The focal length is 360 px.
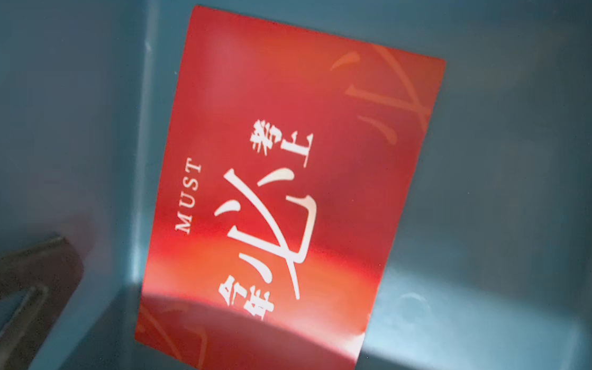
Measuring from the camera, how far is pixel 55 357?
139mm

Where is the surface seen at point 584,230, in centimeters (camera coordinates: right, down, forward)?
(9.2, 1.3, 11.0)

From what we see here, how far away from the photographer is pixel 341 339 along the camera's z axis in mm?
137

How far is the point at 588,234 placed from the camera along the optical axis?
0.110m

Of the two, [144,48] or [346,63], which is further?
[144,48]

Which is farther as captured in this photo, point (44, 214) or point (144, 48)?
point (144, 48)

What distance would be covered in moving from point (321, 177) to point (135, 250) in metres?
0.089

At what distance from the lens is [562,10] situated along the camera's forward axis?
0.339ft

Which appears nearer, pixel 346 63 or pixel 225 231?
pixel 346 63

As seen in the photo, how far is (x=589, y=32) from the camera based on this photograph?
102 mm

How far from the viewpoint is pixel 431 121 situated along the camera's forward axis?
11.8cm

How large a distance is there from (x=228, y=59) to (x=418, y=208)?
0.086m

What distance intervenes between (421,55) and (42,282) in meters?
0.139

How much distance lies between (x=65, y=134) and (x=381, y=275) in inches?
4.67

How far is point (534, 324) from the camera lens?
11.7 cm

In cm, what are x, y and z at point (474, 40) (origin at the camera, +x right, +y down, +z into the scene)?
(5.7, -4.3, 11.1)

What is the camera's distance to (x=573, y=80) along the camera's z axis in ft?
0.345

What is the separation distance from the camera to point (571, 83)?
106 millimetres

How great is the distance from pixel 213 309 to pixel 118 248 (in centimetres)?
4.7

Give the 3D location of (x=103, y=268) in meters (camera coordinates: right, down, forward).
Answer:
(-0.078, 0.032, 0.149)

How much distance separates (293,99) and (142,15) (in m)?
0.068
